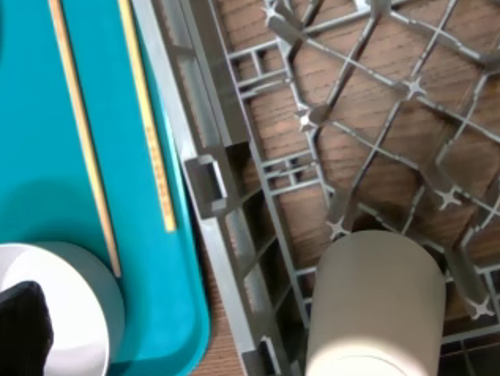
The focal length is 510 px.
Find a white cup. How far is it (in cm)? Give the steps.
Position in the image: (379, 282)
Edges: (311, 316), (441, 329)
Apparent size = sqrt((441 - 311)^2 + (329 - 316)^2) = 131 px
Actual size ≈ 6.3 cm
Distance = focal length * actual size / apparent size = 510 * 6.3 / 131 = 24.5 cm
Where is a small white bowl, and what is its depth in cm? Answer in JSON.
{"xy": [52, 259], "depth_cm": 35.7}
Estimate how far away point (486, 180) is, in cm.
31.0
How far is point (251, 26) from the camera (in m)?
0.338
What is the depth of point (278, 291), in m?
0.304
